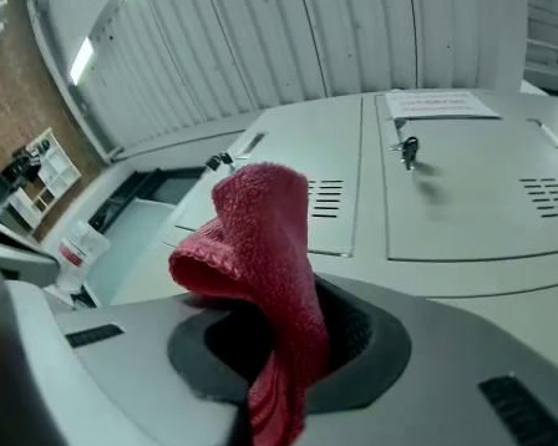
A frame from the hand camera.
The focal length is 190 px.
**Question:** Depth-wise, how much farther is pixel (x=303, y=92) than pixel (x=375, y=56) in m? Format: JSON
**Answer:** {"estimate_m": 0.433}

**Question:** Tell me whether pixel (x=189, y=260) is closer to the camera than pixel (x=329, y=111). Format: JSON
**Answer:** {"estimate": true}

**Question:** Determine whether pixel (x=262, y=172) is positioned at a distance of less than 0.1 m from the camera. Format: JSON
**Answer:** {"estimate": true}

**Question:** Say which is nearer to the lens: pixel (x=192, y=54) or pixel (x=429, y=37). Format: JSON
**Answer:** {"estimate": "pixel (x=429, y=37)"}

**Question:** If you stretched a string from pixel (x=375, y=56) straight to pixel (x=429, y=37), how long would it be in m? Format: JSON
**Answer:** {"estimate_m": 0.404}

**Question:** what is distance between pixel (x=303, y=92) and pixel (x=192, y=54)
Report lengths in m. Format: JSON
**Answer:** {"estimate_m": 1.139}

